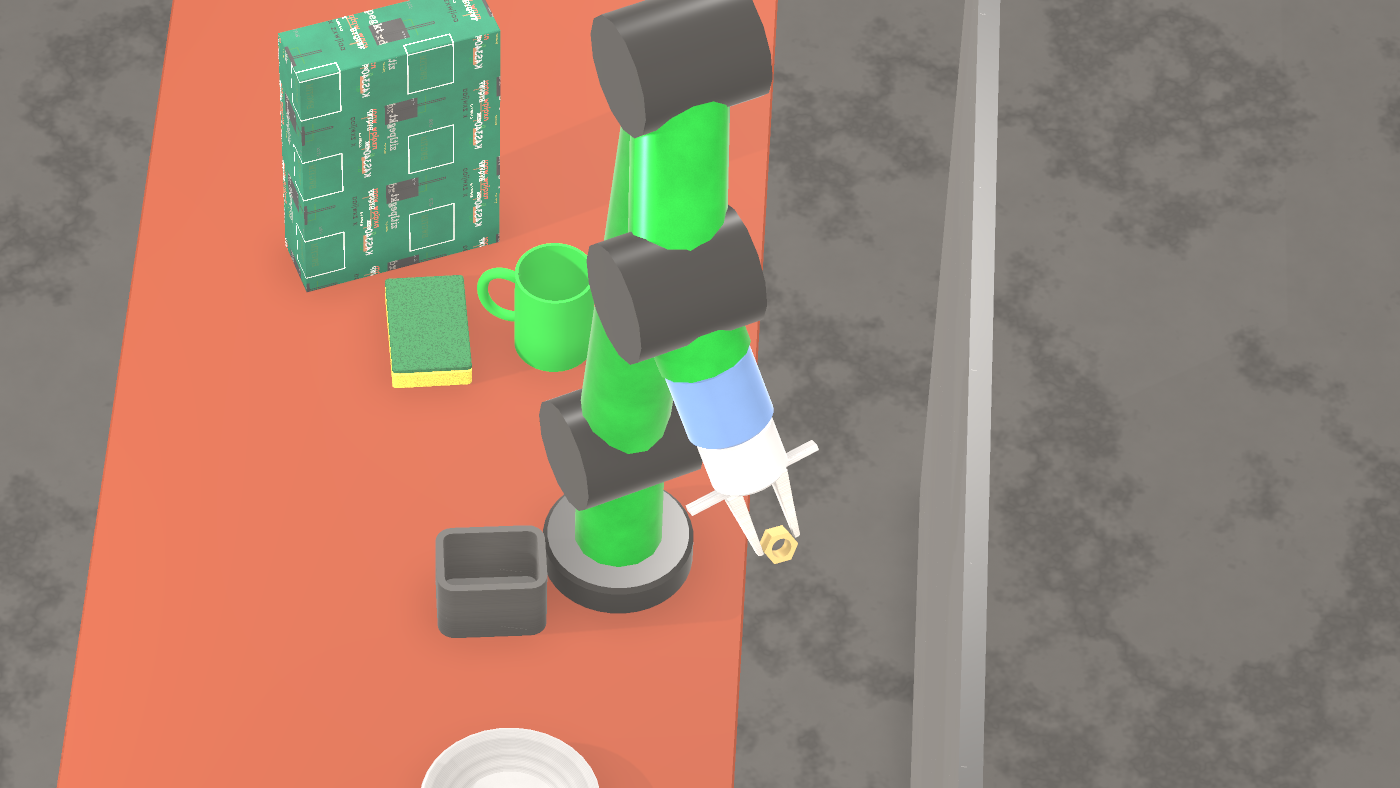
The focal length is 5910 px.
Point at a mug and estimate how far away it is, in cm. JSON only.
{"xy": [547, 306], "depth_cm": 529.4}
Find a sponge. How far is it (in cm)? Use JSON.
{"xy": [428, 331], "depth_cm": 535.3}
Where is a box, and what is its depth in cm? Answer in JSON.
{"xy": [390, 138], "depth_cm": 529.8}
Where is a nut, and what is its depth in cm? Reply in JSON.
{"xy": [784, 551], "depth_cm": 479.6}
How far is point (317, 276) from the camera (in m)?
5.403
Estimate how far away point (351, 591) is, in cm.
519.3
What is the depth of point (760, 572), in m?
6.272
